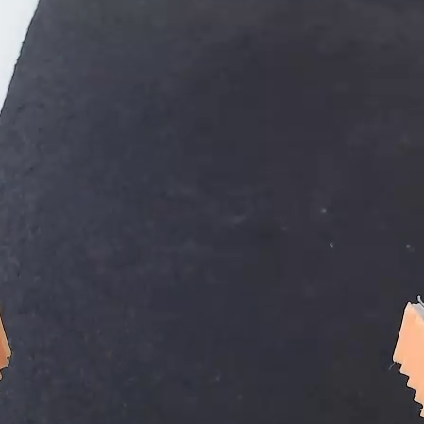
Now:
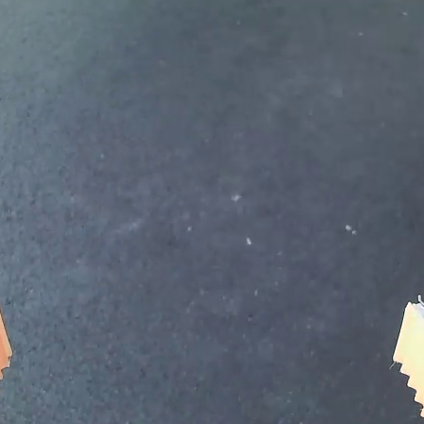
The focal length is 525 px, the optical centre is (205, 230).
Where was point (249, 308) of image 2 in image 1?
[325, 297]
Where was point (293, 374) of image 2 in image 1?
[355, 354]
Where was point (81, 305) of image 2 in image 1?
[185, 278]
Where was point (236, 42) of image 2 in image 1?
[328, 84]
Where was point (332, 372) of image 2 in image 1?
[385, 356]
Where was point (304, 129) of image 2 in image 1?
[378, 163]
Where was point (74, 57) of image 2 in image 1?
[188, 73]
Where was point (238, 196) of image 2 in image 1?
[324, 209]
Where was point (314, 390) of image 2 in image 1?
[370, 369]
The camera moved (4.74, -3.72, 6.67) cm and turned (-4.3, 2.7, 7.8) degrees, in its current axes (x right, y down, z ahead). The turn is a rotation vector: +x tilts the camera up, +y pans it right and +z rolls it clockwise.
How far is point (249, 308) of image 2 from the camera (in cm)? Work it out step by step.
Match in image 1: (325, 297)
Lens distortion: small
Corrected for the turn = (325, 297) rotated by (4.3, -2.7, -7.8) degrees = (304, 242)
Disparity in y = 242 − 308 = -66 px
Pixels from centre = 242 − 230 = 12 px
Depth = (focal length × move down − pixels from centre × move ahead) / disparity = (525 × (-3.72) − 12 × 6.67) / (-66) = (-1953 − 80.04) / (-66) = -2033.04 / (-66) = 30.8 cm
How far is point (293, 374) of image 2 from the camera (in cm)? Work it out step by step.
Match in image 1: (355, 354)
Lens distortion: too large to triangulate
Estimated depth ≈ 29.2 cm
